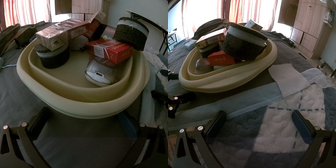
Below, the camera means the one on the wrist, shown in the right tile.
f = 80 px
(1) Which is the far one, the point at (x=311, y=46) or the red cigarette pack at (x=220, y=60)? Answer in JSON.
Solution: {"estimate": "point at (x=311, y=46)"}
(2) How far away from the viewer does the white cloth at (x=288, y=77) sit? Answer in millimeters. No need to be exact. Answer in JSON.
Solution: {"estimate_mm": 152}
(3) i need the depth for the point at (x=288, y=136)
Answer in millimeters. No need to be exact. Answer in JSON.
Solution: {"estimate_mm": 84}
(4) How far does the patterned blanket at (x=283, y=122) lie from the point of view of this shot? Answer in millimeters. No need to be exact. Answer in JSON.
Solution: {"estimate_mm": 98}
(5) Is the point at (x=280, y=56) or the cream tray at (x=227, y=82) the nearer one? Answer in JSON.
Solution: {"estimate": "cream tray at (x=227, y=82)"}
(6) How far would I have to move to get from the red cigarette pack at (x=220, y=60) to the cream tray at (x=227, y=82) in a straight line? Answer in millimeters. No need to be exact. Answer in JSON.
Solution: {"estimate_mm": 51}
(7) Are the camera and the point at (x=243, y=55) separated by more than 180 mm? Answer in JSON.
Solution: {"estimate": false}
